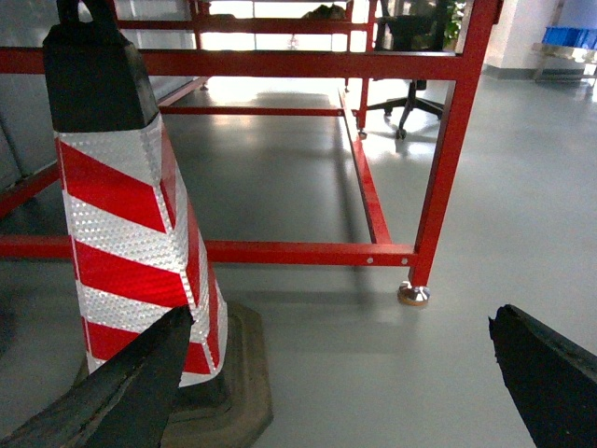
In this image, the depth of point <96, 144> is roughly 439 millimeters.
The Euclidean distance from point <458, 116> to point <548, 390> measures 693 millimeters.
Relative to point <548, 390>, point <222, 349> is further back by 589 millimeters.
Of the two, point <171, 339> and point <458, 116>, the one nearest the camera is point <171, 339>.
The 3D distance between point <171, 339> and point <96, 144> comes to 435 millimeters.
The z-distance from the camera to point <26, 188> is 1149 millimeters.
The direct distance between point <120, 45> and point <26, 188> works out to 985 millimeters.
